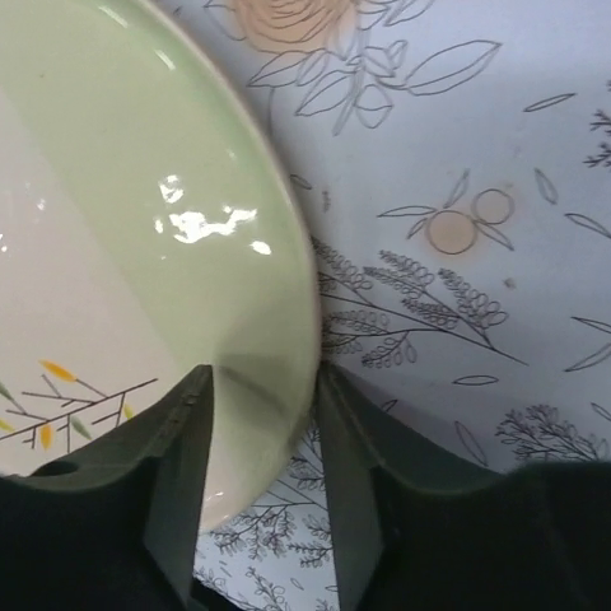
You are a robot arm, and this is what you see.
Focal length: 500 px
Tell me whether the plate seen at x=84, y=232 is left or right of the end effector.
My answer: left.
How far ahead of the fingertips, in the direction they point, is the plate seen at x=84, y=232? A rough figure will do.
4 cm forward.
